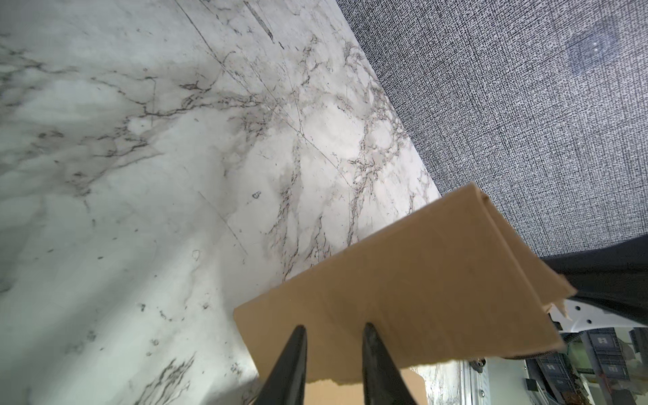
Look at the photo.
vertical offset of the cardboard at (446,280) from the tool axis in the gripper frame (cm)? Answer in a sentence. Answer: Go 3 centimeters up.
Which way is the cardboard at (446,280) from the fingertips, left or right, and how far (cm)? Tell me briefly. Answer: Close to 4 centimeters right.
